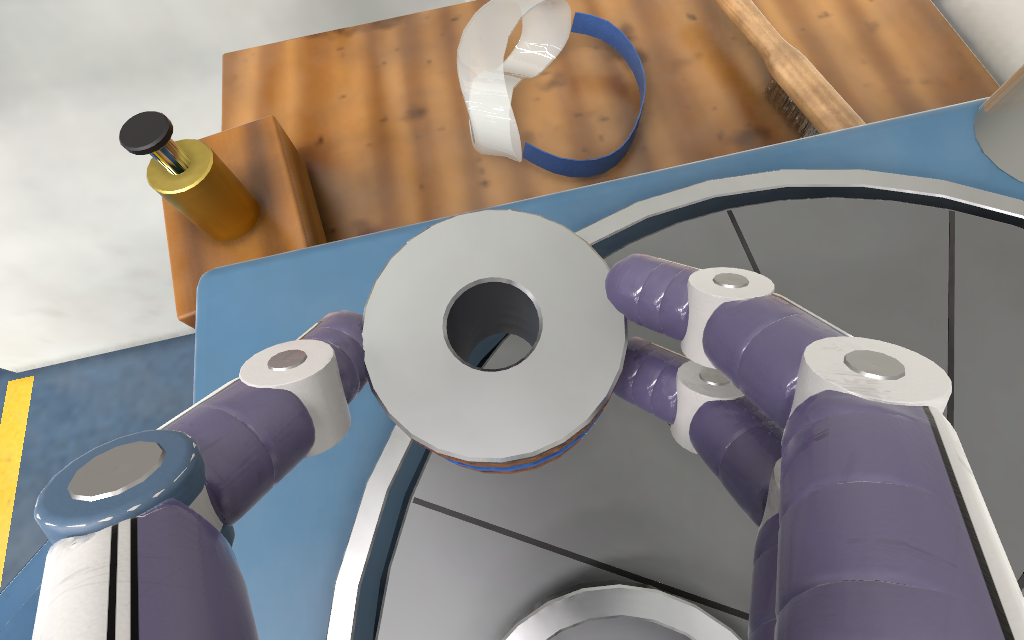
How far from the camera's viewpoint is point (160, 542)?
0.06m

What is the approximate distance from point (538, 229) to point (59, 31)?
2.707 feet

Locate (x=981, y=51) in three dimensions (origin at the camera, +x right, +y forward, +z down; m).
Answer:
(0.437, 0.471, -0.250)

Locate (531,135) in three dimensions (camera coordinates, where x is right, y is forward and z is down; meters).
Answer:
(0.018, 0.468, -0.171)

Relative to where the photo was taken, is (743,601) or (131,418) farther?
(131,418)

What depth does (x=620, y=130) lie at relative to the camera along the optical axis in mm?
464

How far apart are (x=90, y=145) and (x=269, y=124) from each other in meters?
0.59

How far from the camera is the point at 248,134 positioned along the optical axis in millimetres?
412

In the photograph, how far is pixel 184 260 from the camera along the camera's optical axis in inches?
14.55

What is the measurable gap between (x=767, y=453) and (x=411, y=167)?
0.43 m

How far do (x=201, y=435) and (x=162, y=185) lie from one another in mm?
310

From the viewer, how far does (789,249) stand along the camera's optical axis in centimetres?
22.0

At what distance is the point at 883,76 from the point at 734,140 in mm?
160

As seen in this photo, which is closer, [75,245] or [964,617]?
[964,617]

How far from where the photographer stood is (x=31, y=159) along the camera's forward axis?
78.0 centimetres

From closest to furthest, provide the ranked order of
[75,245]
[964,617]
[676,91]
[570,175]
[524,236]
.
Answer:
[964,617] → [524,236] → [570,175] → [676,91] → [75,245]

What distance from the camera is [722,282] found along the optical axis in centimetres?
10.0

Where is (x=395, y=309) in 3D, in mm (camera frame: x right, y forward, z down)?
(-28, 120, -2)

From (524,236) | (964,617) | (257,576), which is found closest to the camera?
(964,617)

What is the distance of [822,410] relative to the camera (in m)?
0.07

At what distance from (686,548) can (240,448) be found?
15.4cm

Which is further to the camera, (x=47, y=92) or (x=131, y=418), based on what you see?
(x=131, y=418)

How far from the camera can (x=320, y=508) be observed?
0.723 ft
